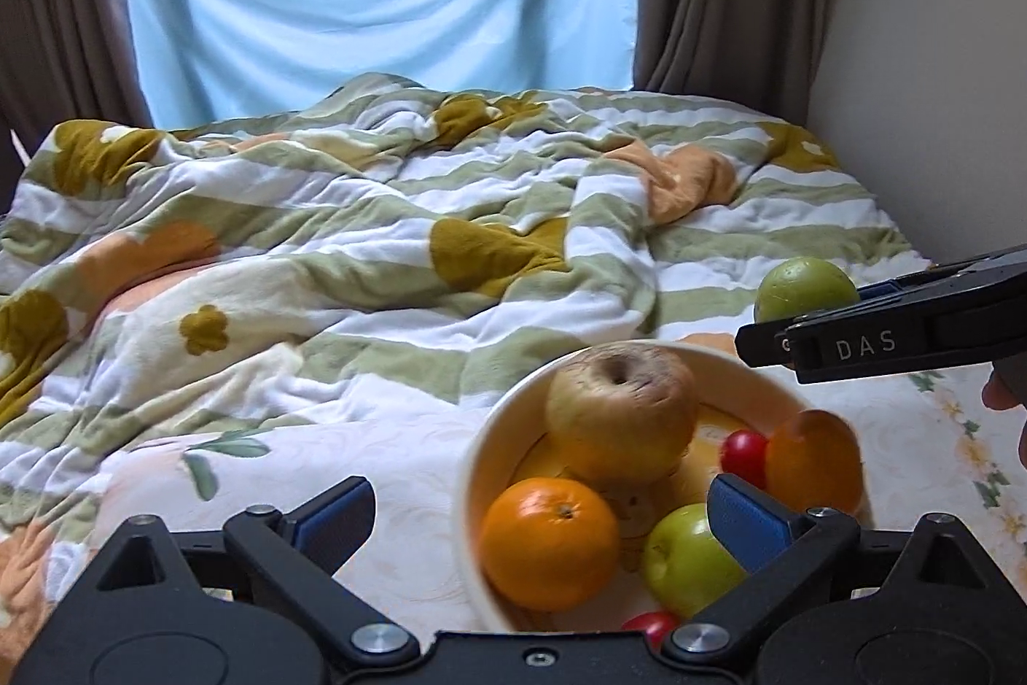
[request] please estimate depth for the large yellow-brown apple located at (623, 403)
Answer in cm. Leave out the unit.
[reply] 22.6
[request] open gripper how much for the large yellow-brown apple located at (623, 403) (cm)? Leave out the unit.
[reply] 6.8
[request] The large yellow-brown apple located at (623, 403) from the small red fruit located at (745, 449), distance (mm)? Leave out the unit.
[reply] 75
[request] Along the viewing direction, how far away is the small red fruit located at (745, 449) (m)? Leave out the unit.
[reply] 0.252
